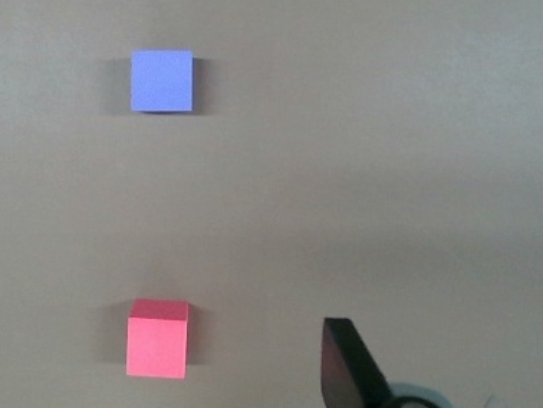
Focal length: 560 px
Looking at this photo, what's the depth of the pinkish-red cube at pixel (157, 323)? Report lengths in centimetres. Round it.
57 centimetres.

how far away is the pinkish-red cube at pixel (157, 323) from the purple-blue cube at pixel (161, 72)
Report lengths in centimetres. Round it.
26 centimetres.

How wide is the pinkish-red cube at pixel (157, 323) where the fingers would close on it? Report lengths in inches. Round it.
2 inches.

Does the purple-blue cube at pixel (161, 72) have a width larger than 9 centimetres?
No.

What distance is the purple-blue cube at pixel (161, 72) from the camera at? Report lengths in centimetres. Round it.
56 centimetres.

